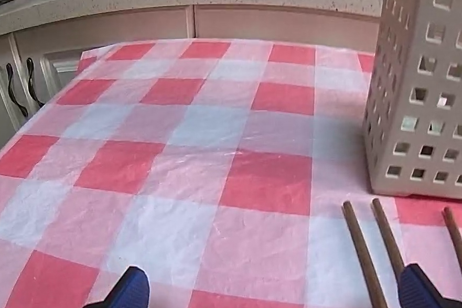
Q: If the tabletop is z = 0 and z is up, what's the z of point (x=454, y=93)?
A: Its height is 3.2 inches.
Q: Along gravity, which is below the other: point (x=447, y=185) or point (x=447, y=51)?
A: Point (x=447, y=185) is lower.
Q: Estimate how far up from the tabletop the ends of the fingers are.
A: The drop is 1.3 inches.
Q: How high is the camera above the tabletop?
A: The camera is at 5.8 inches.
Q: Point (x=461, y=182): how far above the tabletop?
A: It's 0.7 inches up.
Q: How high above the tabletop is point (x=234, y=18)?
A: It's 1.3 inches up.
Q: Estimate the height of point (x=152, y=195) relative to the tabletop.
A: Its height is 0.0 inches.
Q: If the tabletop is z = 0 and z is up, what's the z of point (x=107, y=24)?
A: It's 1.3 inches up.
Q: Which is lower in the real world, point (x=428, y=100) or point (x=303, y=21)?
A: Point (x=303, y=21) is lower.
